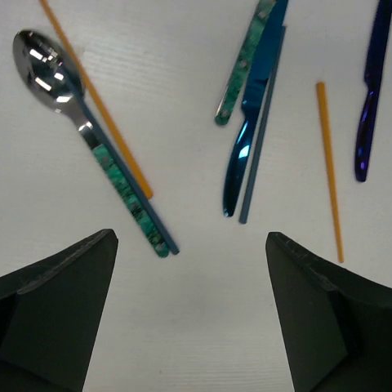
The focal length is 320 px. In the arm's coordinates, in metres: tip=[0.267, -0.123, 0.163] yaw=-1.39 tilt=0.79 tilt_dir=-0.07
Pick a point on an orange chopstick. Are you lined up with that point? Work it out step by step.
Orange chopstick: pixel (105, 113)
Where the gripper would land if it went straight down: (159, 200)
Gap right in the picture ≈ -0.045 m
Gap up in the picture ≈ 0.075 m
Picture right, in the arm's axes = (cos(yaw), sin(yaw)) = (cos(-1.39), sin(-1.39)) = (0.180, -0.984)
Picture up, in the arm's axes = (-sin(yaw), cos(yaw)) = (0.984, 0.180)
Move = gap right * picture right + gap up * picture up = -0.045 * (0.180, -0.984) + 0.075 * (0.984, 0.180) = (0.066, 0.058) m
New position = tip + move = (0.267, -0.123) + (0.066, 0.058) = (0.333, -0.065) m
Length of the move = sqrt(0.066^2 + 0.058^2) = 0.088 m
Lined up (within 0.02 m)? 0.088 >= 0.02, so no
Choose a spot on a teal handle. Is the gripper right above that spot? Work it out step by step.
Teal handle: pixel (128, 189)
Where the gripper would land if it went straight down: (159, 200)
Gap right in the picture ≈ -0.028 m
Gap up in the picture ≈ 0.011 m
Picture right, in the arm's axes = (cos(yaw), sin(yaw)) = (cos(-1.39), sin(-1.39)) = (0.180, -0.984)
Picture up, in the arm's axes = (-sin(yaw), cos(yaw)) = (0.984, 0.180)
Move = gap right * picture right + gap up * picture up = -0.028 * (0.180, -0.984) + 0.011 * (0.984, 0.180) = (0.006, 0.030) m
New position = tip + move = (0.267, -0.123) + (0.006, 0.030) = (0.273, -0.093) m
Length of the move = sqrt(0.006^2 + 0.030^2) = 0.031 m
Lined up (within 0.02 m)? 0.031 >= 0.02, so no
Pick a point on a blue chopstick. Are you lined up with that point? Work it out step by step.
Blue chopstick: pixel (261, 138)
Where the gripper would land if it went straight down: (159, 200)
Gap right in the picture ≈ 0.095 m
Gap up in the picture ≈ 0.057 m
Picture right, in the arm's axes = (cos(yaw), sin(yaw)) = (cos(-1.39), sin(-1.39)) = (0.180, -0.984)
Picture up, in the arm's axes = (-sin(yaw), cos(yaw)) = (0.984, 0.180)
Move = gap right * picture right + gap up * picture up = 0.095 * (0.180, -0.984) + 0.057 * (0.984, 0.180) = (0.073, -0.083) m
New position = tip + move = (0.267, -0.123) + (0.073, -0.083) = (0.340, -0.206) m
Length of the move = sqrt(0.073^2 + (-0.083)^2) = 0.111 m
Lined up (within 0.02 m)? 0.111 >= 0.02, so no
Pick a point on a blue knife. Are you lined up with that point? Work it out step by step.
Blue knife: pixel (251, 122)
Where the gripper would land if it went straight down: (159, 200)
Gap right in the picture ≈ 0.085 m
Gap up in the picture ≈ 0.071 m
Picture right, in the arm's axes = (cos(yaw), sin(yaw)) = (cos(-1.39), sin(-1.39)) = (0.180, -0.984)
Picture up, in the arm's axes = (-sin(yaw), cos(yaw)) = (0.984, 0.180)
Move = gap right * picture right + gap up * picture up = 0.085 * (0.180, -0.984) + 0.071 * (0.984, 0.180) = (0.085, -0.071) m
New position = tip + move = (0.267, -0.123) + (0.085, -0.071) = (0.352, -0.194) m
Length of the move = sqrt(0.085^2 + (-0.071)^2) = 0.111 m
Lined up (within 0.02 m)? 0.111 >= 0.02, so no
